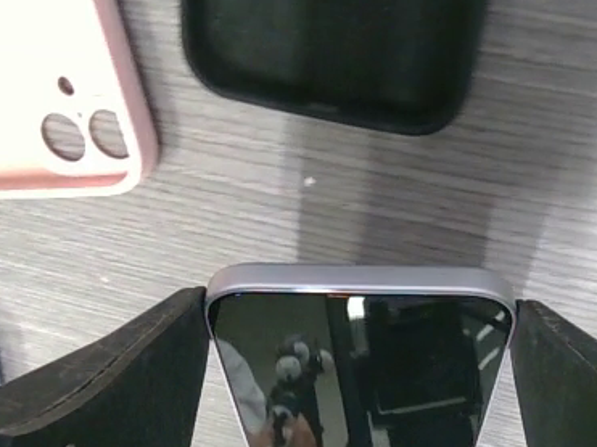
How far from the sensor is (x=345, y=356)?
0.504 ft

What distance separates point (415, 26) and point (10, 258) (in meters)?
0.17

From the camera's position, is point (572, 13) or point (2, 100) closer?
point (572, 13)

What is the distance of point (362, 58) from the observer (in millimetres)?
160

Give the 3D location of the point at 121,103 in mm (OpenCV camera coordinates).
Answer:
(-50, -34, 187)

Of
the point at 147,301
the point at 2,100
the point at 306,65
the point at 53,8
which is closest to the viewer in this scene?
the point at 306,65

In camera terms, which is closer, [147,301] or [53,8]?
[53,8]

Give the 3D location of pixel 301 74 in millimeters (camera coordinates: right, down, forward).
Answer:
(1, -39, 167)

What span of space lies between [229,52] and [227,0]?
0.043ft

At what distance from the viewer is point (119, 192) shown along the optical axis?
0.20m

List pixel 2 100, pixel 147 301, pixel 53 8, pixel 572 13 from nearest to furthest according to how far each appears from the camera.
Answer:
pixel 572 13, pixel 53 8, pixel 2 100, pixel 147 301

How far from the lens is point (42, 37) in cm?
19.2

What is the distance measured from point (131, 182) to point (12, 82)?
4.8 centimetres

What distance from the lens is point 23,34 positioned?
0.19 metres

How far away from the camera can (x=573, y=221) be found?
0.17 m

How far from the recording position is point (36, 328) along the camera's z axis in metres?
0.26

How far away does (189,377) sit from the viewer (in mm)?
134

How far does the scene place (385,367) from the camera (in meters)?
0.15

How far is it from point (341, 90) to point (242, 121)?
0.112 ft

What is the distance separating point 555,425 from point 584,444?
0.049ft

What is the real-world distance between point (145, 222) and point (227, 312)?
7.9 cm

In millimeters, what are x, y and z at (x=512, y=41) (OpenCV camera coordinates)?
(53, -45, 150)
